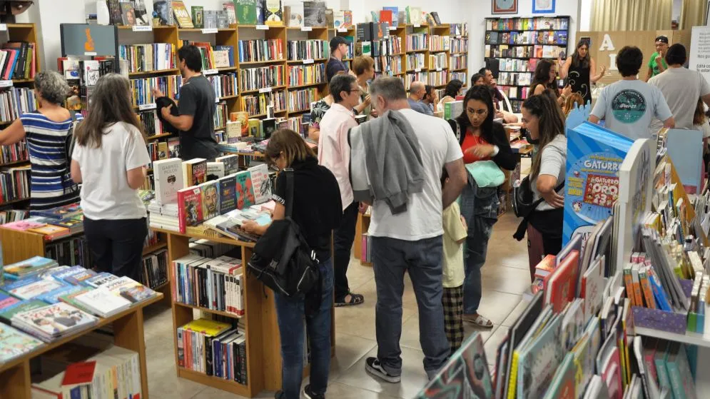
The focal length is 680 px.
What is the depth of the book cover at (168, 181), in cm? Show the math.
Endpoints: (167, 158), (170, 203)
True size ≈ 25.3 cm
Size in pixels = √((170 − 167)² + (203 − 158)²) = 45 px
Distance = focal length × true size / size in pixels = 680 × 25.3 / 45 = 382.3 cm
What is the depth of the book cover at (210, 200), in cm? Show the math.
Endpoints: (208, 181), (211, 218)
True size ≈ 20.6 cm
Size in pixels = √((211 − 208)² + (218 − 181)²) = 37 px
Distance = focal length × true size / size in pixels = 680 × 20.6 / 37 = 378.6 cm
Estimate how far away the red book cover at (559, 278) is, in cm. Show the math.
Endpoints: (567, 255), (558, 312)
True size ≈ 16.9 cm
Size in pixels = √((567 − 558)² + (312 − 255)²) = 58 px
Distance = focal length × true size / size in pixels = 680 × 16.9 / 58 = 198.1 cm
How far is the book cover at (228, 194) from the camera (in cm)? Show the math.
Endpoints: (227, 176), (228, 211)
True size ≈ 20.4 cm
Size in pixels = √((228 − 227)² + (211 − 176)²) = 35 px
Distance = focal length × true size / size in pixels = 680 × 20.4 / 35 = 396.3 cm
